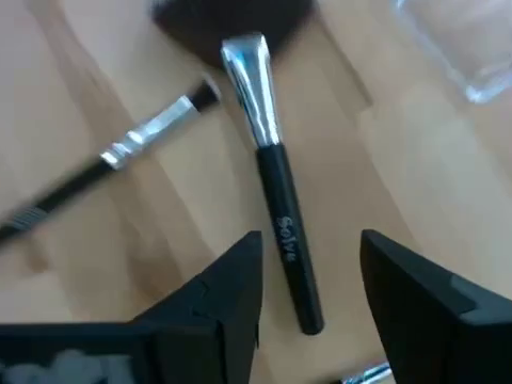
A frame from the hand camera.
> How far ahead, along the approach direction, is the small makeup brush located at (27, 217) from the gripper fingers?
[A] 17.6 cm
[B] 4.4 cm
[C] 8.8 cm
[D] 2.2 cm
D
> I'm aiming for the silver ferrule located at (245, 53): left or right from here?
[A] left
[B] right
A
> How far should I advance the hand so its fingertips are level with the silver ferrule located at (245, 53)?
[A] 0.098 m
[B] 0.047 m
B
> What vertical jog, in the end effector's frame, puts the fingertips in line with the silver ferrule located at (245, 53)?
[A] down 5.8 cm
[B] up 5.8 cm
B
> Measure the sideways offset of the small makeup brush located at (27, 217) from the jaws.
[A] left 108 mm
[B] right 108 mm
A
